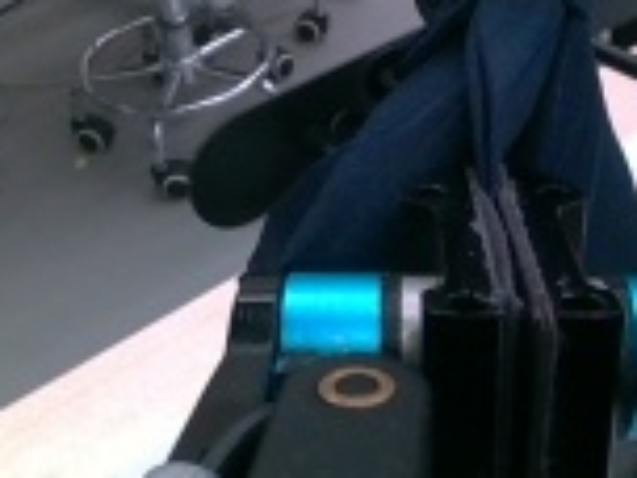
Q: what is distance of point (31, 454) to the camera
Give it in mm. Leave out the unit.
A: 371
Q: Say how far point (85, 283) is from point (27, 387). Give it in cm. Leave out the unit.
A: 19.0
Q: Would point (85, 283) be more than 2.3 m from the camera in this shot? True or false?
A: false
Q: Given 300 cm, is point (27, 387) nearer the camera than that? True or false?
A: true
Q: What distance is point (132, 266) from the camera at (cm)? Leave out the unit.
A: 137.4
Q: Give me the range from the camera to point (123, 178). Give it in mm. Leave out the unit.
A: 1529
